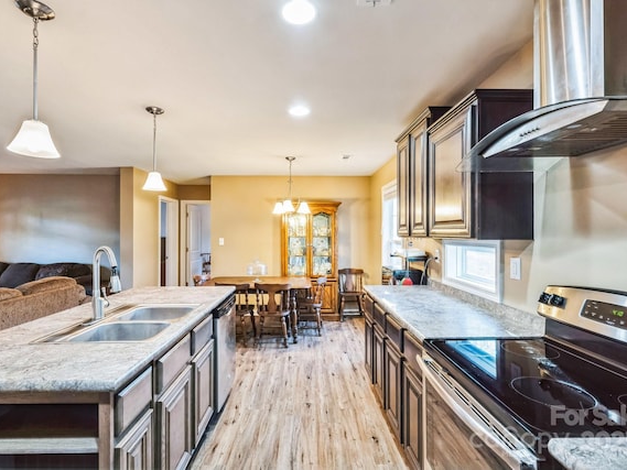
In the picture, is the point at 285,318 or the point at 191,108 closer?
the point at 191,108

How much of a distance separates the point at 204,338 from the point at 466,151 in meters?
1.94

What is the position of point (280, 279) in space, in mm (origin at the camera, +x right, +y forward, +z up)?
(-469, 4682, -626)

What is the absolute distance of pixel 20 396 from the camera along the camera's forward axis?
1085 millimetres

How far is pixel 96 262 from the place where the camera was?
1835 mm

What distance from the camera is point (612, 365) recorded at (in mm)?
1174

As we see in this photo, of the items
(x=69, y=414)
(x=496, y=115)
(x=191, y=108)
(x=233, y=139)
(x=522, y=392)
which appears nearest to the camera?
(x=522, y=392)

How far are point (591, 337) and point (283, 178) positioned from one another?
5002 millimetres

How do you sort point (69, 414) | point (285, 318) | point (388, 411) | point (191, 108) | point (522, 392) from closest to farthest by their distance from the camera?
point (522, 392) < point (69, 414) < point (388, 411) < point (191, 108) < point (285, 318)

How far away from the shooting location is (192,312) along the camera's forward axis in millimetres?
2071

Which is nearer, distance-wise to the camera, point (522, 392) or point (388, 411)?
point (522, 392)

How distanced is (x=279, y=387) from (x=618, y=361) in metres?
2.47

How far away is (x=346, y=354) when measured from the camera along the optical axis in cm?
379

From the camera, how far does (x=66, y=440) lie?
1.15 m

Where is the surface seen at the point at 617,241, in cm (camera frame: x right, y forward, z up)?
(119, 129, -3)

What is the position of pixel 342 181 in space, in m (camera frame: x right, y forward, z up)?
(0.51, 5.85, 0.96)

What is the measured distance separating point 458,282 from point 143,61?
2.68m

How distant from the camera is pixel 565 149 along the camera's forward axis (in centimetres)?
136

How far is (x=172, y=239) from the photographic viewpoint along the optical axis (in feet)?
22.0

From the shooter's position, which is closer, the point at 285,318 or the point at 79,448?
the point at 79,448

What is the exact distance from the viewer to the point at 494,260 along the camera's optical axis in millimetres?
2348

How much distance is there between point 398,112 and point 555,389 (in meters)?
2.37

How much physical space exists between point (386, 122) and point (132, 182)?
4107 mm
